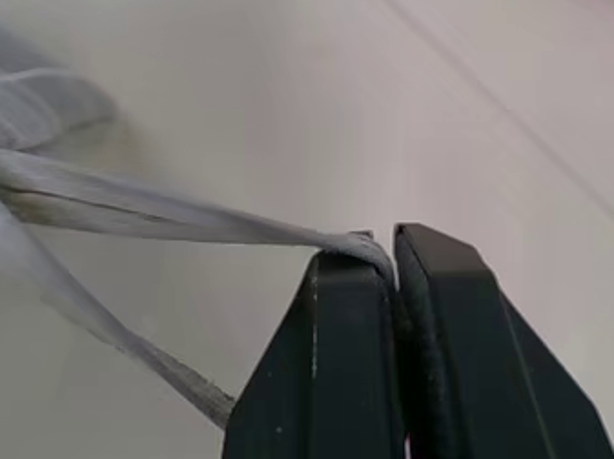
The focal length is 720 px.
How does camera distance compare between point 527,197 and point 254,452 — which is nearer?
point 254,452

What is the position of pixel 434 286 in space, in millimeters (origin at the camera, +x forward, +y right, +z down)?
(73, 13, 6)

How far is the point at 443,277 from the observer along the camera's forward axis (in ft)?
0.245

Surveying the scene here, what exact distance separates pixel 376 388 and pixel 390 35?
223mm

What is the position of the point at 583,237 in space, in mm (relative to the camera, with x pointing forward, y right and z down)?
(232, 91, 3)

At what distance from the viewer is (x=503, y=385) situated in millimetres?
63

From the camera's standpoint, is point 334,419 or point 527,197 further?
point 527,197

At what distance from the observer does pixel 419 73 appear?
0.845 feet

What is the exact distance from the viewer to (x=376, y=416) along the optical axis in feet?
0.200

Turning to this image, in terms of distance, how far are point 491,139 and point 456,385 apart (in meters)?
0.192

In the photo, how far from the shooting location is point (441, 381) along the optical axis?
0.211 feet

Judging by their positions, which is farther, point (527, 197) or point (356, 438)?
point (527, 197)

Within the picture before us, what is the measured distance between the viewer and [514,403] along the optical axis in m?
0.062

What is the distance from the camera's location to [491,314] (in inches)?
2.78

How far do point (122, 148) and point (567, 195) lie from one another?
143mm

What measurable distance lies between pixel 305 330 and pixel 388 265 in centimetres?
1.7

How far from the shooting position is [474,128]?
24.5 cm

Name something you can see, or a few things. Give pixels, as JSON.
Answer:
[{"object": "thin grey strap", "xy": [144, 210]}]
